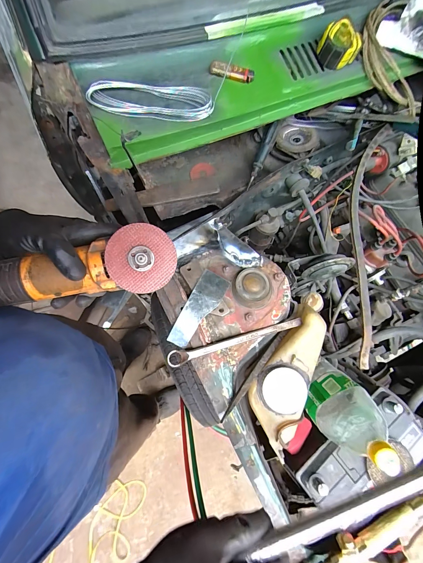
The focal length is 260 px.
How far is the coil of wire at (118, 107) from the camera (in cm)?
45.3
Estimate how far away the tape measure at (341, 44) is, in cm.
47.3
